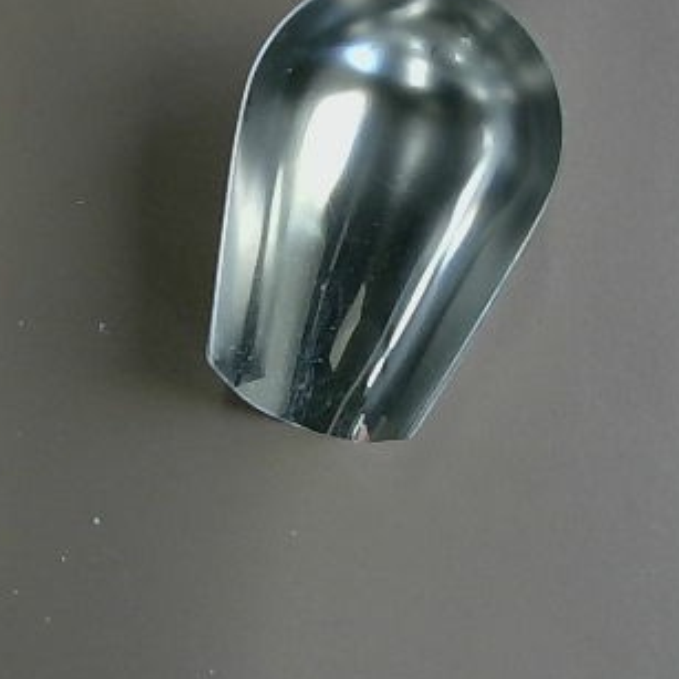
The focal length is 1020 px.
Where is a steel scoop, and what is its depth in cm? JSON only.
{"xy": [397, 151], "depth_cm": 32.1}
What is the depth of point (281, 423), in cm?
33.6
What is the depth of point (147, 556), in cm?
33.4
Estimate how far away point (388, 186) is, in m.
0.32
